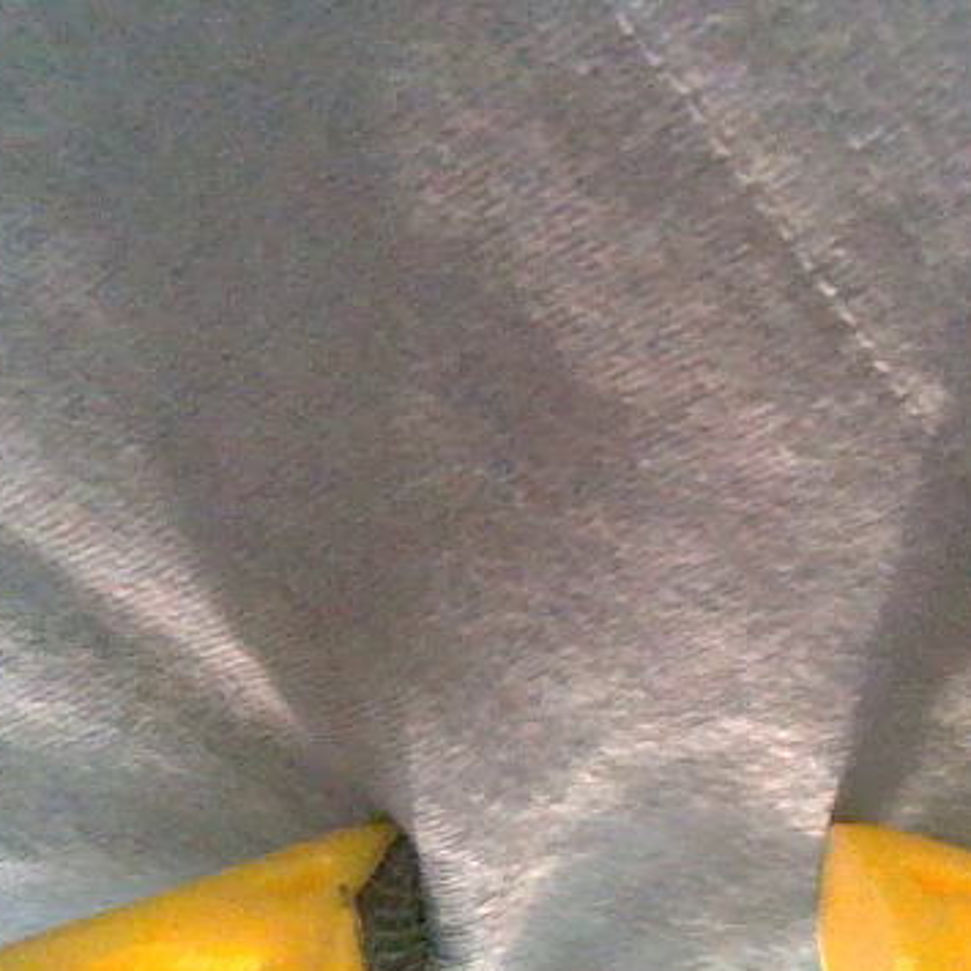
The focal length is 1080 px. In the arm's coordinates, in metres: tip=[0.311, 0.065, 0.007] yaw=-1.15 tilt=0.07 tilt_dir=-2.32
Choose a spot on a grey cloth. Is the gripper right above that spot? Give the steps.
Grey cloth: at (551, 335)
Going straight down, the gripper lands at: (623, 876)
Error right in the image ≈ -0.005 m
Error up in the image ≈ 0.050 m
Image right, in the arm's axes = (cos(yaw), sin(yaw)) = (cos(-1.15), sin(-1.15)) = (0.408, -0.913)
Image up, in the arm's axes = (-sin(yaw), cos(yaw)) = (0.913, 0.408)
Move = error right × image right + error up × image up = -0.005 × (0.408, -0.913) + 0.050 × (0.913, 0.408) = (0.044, 0.025) m
Target = tip + move = (0.311, 0.065) + (0.044, 0.025) = (0.355, 0.090) m
Distance to move = √(0.044² + 0.025²) = 0.051 m
Lined up (within 0.02 m)? 0.051 ≥ 0.02, so no
